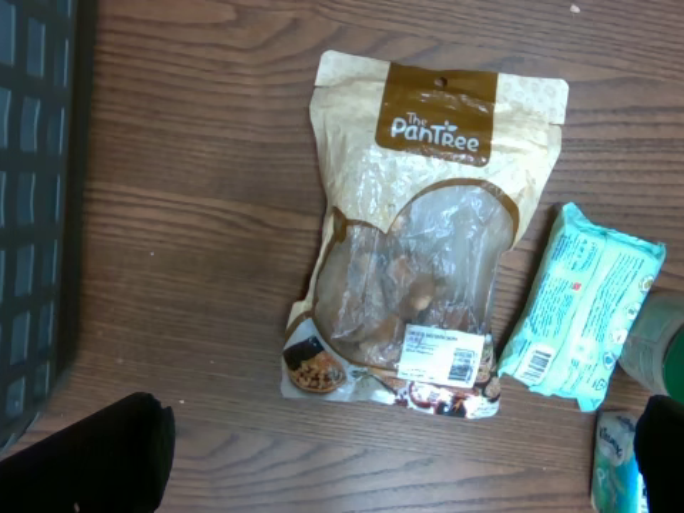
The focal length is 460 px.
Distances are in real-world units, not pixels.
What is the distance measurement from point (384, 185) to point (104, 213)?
7.42 inches

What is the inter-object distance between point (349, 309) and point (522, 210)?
0.12m

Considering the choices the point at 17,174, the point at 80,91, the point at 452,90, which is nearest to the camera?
the point at 17,174

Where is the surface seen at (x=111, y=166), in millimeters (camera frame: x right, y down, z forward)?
(-150, -59, 319)

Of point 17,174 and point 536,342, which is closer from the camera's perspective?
point 17,174

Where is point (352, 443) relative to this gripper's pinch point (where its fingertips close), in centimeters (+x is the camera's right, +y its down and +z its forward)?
(-0.1, 10.0, 23.6)

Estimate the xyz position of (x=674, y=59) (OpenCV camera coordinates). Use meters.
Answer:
(0.222, -0.132, 0.285)

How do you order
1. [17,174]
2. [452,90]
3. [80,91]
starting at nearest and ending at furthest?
[17,174], [452,90], [80,91]

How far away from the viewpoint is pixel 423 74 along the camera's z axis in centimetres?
28.9

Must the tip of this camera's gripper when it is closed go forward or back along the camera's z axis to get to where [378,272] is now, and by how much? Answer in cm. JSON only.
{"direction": "forward", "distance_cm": 18.8}

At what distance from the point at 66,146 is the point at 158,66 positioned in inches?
3.08

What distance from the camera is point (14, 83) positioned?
229mm

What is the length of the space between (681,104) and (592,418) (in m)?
0.23

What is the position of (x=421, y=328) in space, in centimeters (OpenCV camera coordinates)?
(4.9, 4.4, 28.0)

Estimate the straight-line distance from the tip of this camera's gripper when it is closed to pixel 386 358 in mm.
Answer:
196

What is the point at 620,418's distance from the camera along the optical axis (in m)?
0.30

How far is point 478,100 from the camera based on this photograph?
0.28 metres

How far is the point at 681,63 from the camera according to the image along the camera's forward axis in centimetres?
28.5

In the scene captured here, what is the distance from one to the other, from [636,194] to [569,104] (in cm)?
7.7

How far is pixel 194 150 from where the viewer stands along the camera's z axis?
314 mm

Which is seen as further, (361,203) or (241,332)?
(241,332)

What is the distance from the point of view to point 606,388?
292mm

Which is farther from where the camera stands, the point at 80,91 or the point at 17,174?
the point at 80,91

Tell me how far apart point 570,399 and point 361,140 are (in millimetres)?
233

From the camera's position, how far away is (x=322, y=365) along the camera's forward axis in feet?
0.98

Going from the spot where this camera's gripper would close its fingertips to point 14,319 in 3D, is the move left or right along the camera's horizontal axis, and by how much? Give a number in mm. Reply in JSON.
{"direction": "left", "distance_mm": 172}

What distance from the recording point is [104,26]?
12.20 inches
